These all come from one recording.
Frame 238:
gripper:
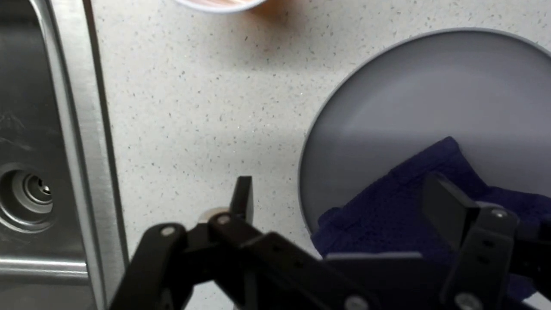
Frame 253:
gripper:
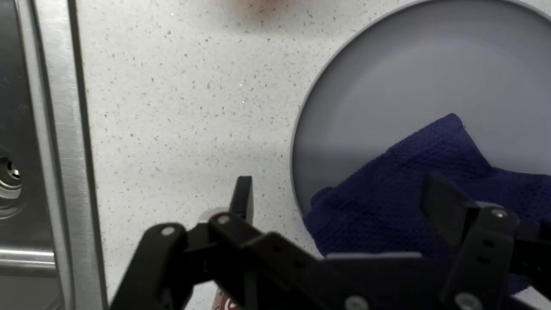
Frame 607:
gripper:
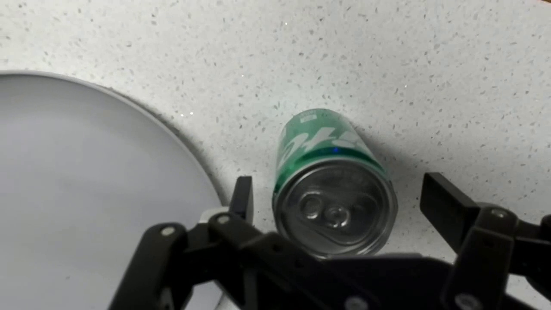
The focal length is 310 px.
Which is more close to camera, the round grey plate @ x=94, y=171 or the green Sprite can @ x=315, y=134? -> The green Sprite can
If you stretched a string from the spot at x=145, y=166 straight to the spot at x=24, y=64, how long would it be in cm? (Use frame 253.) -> 13.1 centimetres
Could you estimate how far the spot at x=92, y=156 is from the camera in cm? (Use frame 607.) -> 23.7 centimetres
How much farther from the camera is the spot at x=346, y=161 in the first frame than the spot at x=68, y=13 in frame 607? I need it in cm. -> 9.0 centimetres
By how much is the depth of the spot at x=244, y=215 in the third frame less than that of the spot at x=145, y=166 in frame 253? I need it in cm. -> 16.6 centimetres
